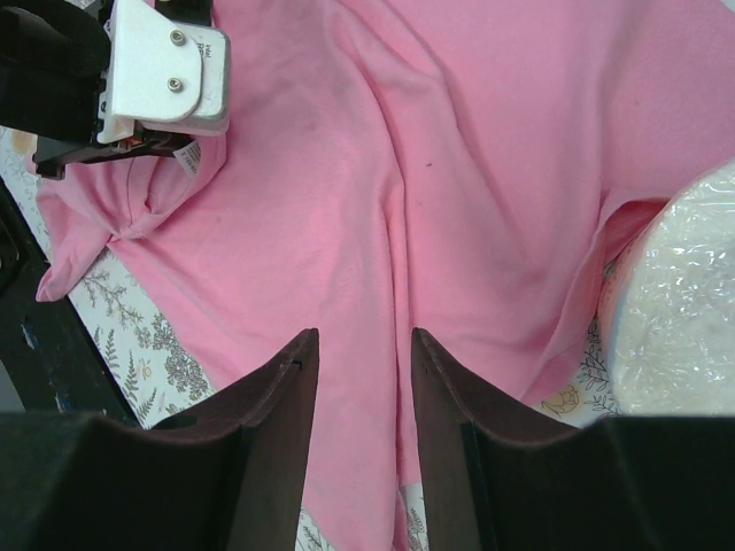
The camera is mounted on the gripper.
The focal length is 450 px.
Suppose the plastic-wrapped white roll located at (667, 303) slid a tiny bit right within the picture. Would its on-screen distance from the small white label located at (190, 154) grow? yes
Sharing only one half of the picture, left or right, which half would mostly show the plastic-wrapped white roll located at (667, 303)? right
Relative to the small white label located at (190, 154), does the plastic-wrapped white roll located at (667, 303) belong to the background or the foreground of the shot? the foreground
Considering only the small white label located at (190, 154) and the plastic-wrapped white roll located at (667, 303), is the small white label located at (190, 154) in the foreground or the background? the background
